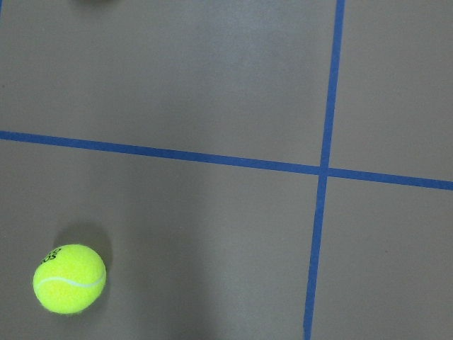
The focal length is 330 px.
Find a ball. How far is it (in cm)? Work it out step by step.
Location: (69, 276)
Edges: (46, 256), (92, 302)
Size in pixels = sqrt((92 - 46)^2 + (302 - 256)^2) = 65 px
True size: about 6.4 cm
Depth = focal length * true size / size in pixels = 330 * 6.4 / 65 = 32.5 cm
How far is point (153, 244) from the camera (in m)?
0.378
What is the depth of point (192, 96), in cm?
38.1
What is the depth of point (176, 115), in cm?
38.0
